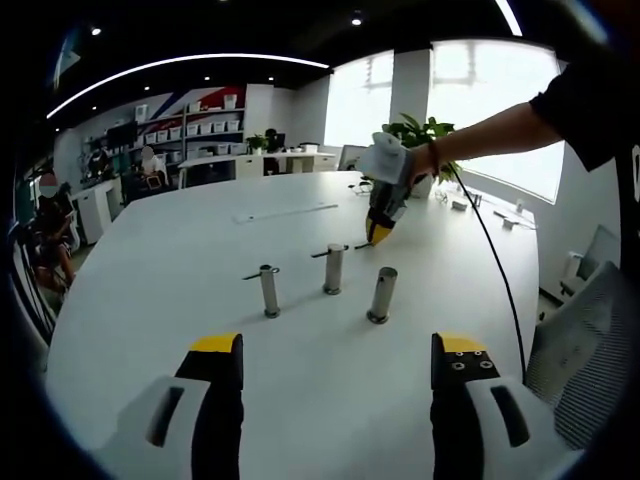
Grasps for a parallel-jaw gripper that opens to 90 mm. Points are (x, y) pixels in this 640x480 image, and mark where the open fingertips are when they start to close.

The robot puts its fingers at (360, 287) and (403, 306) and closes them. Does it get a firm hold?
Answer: Yes

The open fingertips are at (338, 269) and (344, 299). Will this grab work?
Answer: No

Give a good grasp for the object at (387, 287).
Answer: [[366, 295], [397, 293]]

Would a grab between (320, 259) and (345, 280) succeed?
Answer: Yes

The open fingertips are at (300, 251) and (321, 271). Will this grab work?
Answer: No

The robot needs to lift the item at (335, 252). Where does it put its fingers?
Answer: [[313, 263], [355, 273]]

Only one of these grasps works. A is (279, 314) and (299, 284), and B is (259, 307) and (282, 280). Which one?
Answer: B

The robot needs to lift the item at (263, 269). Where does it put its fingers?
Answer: [[251, 300], [284, 284]]

